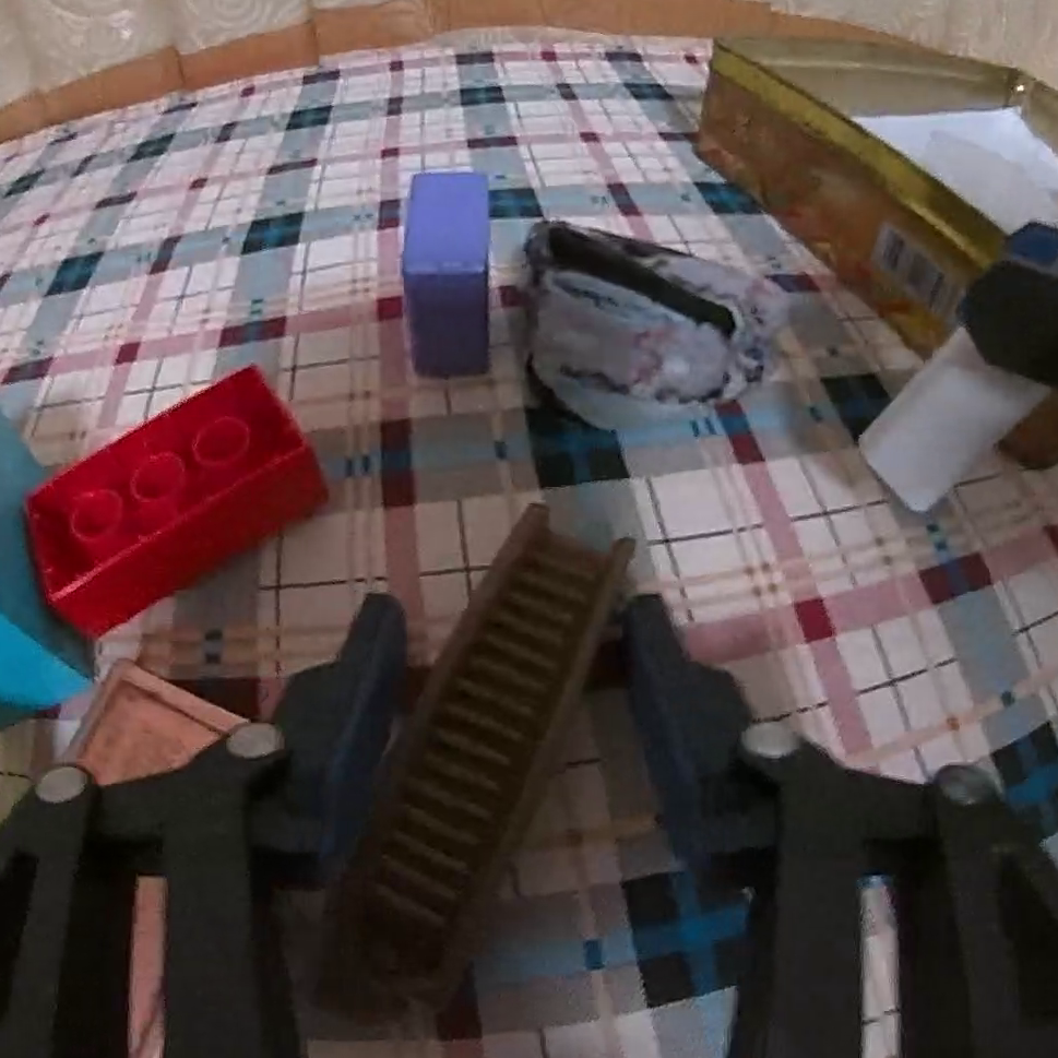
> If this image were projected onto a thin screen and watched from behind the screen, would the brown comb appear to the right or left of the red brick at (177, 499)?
Left
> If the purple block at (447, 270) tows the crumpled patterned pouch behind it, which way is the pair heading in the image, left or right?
Left
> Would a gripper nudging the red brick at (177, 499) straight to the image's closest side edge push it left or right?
Left
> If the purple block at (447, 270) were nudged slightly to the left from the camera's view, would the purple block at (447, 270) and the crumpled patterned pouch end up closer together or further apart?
Further apart
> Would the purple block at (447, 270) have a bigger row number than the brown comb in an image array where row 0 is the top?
No
